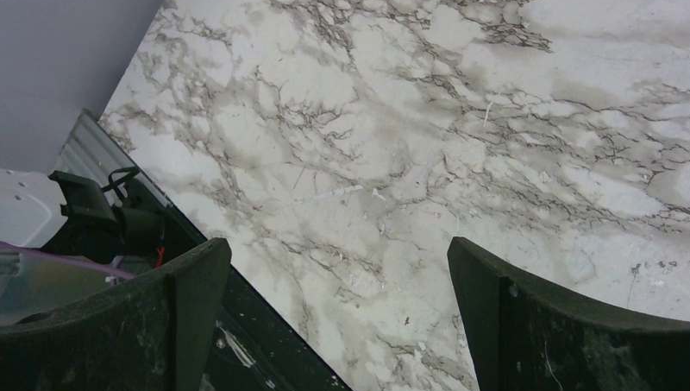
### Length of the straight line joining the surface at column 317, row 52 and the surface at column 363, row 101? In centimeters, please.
Roughly 9.4 centimeters.

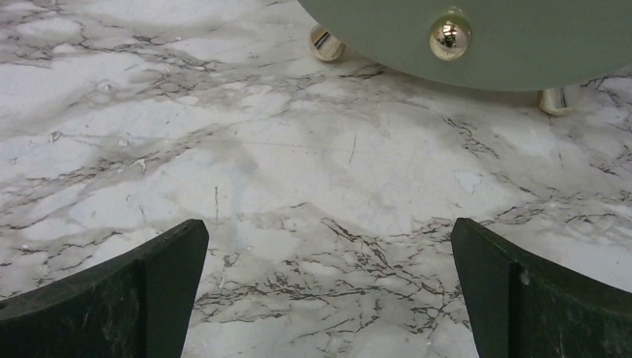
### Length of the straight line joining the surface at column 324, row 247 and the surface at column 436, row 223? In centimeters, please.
Roughly 6.2 centimeters.

